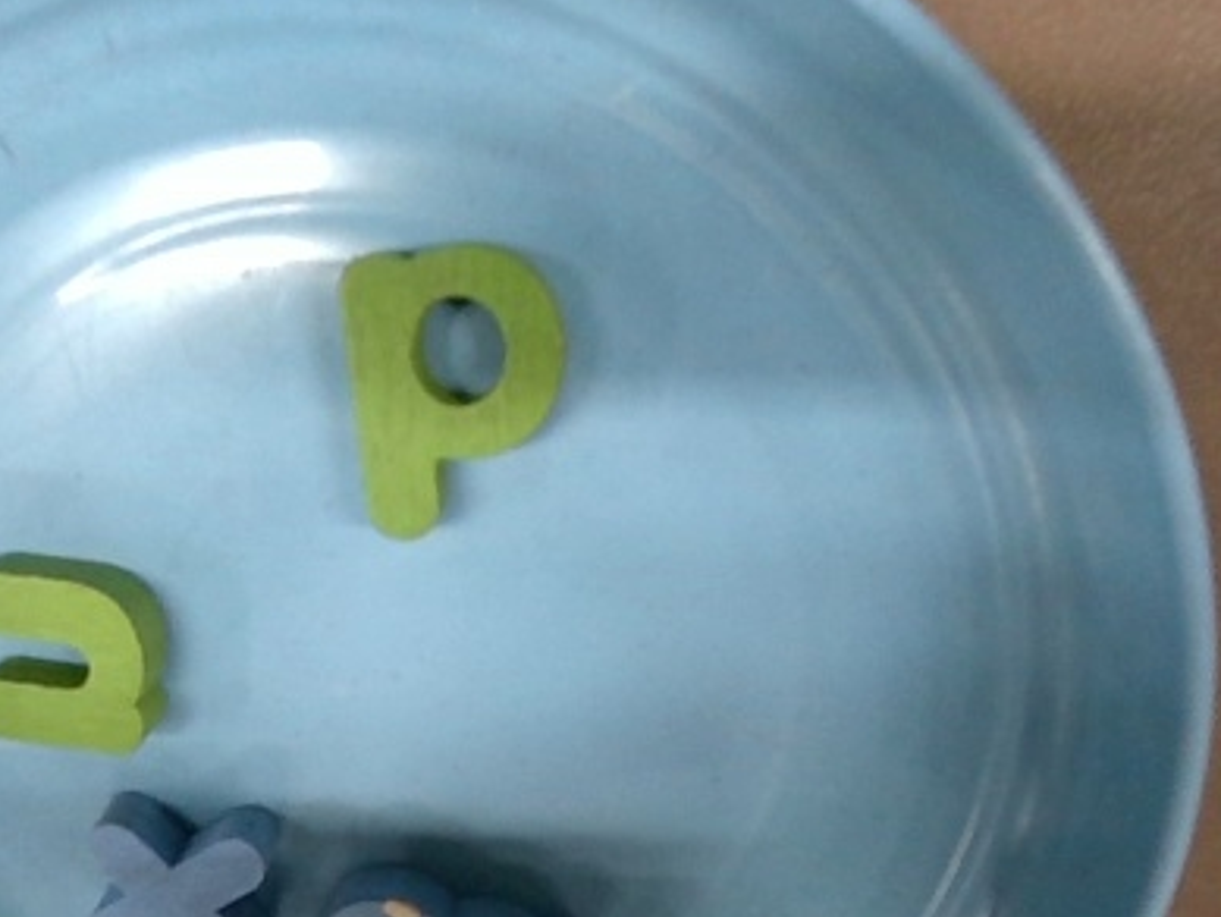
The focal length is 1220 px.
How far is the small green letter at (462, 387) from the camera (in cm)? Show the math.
True size ≈ 2.3 cm
Edge pixels: (354, 401), (560, 375)
Size in the image = sqrt((560 - 354)^2 + (401 - 375)^2) = 208 px
Depth = focal length * true size / size in the image = 1220 * 2.3 / 208 = 13.5 cm
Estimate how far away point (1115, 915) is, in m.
0.139
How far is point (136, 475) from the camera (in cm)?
15.1
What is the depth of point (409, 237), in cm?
13.9
